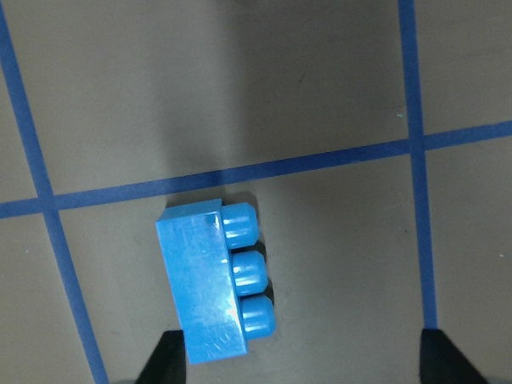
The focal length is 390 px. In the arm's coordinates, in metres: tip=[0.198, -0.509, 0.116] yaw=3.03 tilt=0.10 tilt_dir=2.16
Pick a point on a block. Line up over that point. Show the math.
Block: at (217, 285)
Going straight down, the gripper lands at: (283, 252)
Gap right in the picture: about -0.041 m
Gap up in the picture: about -0.008 m
Picture right, in the arm's axes = (cos(yaw), sin(yaw)) = (cos(3.03), sin(3.03)) = (-0.994, 0.111)
Picture up, in the arm's axes = (-sin(yaw), cos(yaw)) = (-0.111, -0.994)
Move = gap right * picture right + gap up * picture up = -0.041 * (-0.994, 0.111) + (-0.008) * (-0.111, -0.994) = (0.042, 0.003) m
Goal = tip + move = (0.198, -0.509) + (0.042, 0.003) = (0.240, -0.506) m
Distance to move = sqrt(0.042^2 + 0.003^2) = 0.042 m
Lined up to begin with (within 0.02 m)? 0.042 >= 0.02, so no
